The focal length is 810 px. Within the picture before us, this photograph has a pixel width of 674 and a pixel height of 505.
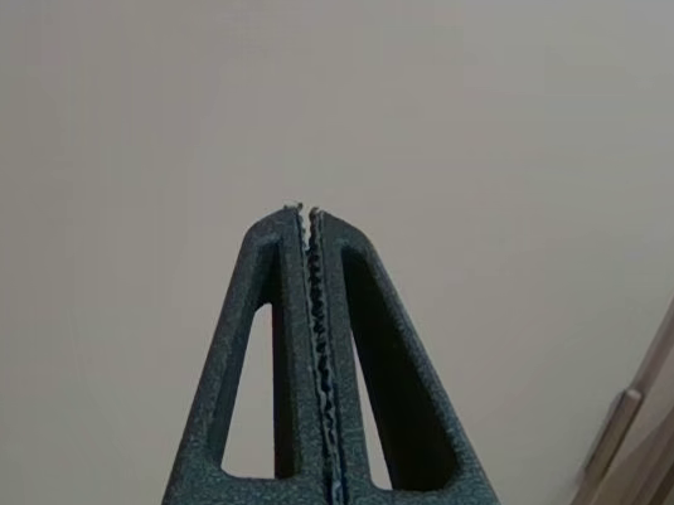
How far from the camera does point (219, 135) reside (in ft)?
1.977

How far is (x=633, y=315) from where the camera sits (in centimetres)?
76.9

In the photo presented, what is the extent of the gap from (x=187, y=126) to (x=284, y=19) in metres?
0.105

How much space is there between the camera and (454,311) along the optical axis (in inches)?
29.02

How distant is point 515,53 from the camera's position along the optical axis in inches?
23.60

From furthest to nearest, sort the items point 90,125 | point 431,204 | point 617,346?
point 617,346, point 431,204, point 90,125

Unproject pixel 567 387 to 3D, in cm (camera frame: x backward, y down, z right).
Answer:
(-81.5, 13.1, 21.8)

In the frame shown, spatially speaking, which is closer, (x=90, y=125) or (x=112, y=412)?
(x=90, y=125)

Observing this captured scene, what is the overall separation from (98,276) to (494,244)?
0.330 meters

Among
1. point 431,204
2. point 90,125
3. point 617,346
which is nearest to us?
point 90,125

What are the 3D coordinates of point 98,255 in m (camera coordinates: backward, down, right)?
(-0.649, 0.003, -0.196)

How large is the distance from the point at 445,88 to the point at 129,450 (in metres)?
0.463

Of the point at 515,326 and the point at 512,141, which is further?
the point at 515,326

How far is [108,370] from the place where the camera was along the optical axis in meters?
0.725

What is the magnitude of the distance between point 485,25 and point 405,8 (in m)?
0.059

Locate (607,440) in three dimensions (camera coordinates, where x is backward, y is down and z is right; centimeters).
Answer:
(-86.3, 19.2, 27.1)

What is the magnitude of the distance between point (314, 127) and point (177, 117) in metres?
0.102

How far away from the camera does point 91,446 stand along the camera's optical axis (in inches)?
30.63

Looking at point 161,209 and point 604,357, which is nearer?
point 161,209

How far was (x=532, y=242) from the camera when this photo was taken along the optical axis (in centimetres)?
70.3

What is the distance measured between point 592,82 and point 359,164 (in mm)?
176

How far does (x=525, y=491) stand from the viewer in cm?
91.1

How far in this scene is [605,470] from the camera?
88.2cm
